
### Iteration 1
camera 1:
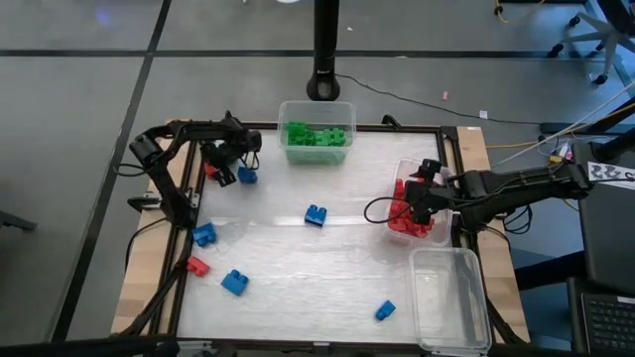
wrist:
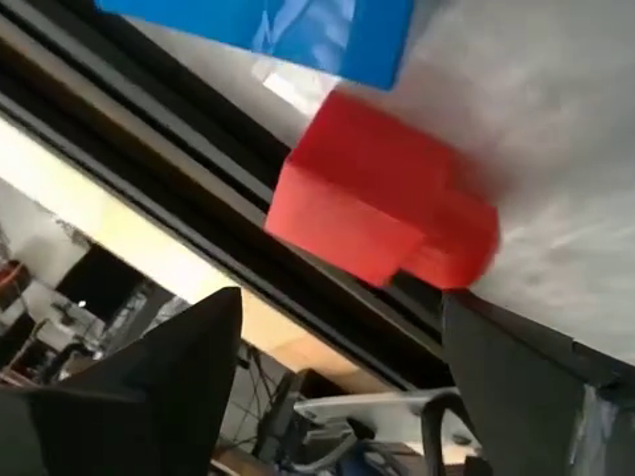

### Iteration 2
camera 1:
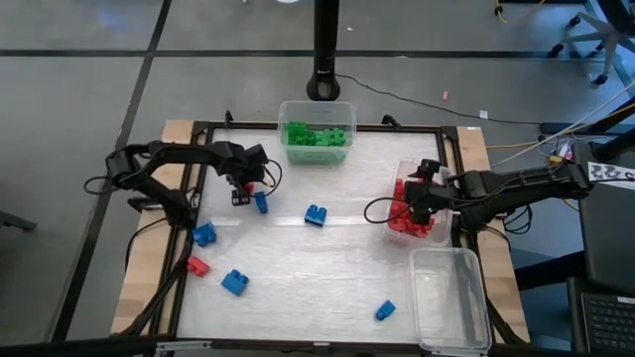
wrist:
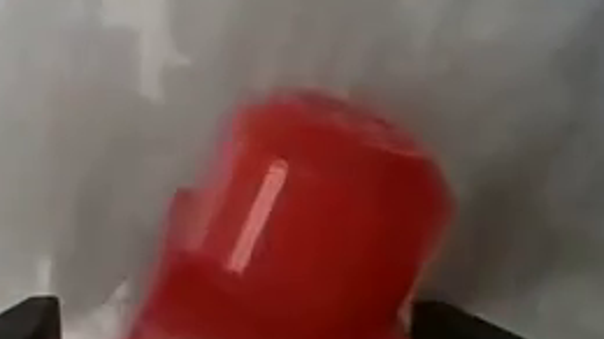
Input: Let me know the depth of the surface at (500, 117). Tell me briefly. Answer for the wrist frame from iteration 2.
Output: The depth is 101 millimetres.
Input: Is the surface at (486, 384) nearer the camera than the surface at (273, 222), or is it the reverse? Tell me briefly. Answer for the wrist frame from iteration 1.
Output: Closer: the surface at (486, 384)
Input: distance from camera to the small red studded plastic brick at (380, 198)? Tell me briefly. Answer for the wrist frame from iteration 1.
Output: Somewhere near 99 millimetres.
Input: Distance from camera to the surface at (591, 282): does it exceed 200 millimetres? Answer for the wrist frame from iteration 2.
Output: no
